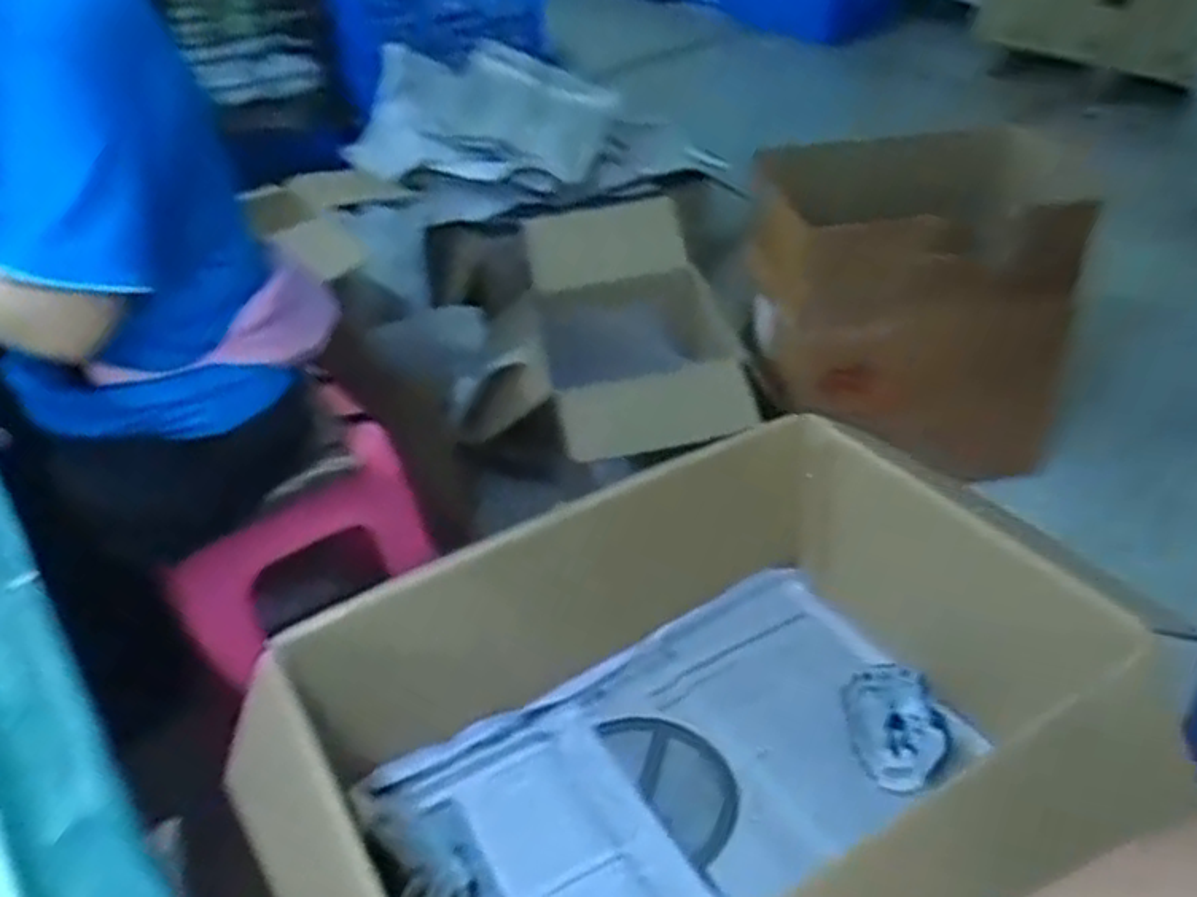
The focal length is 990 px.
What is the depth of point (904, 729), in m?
0.81
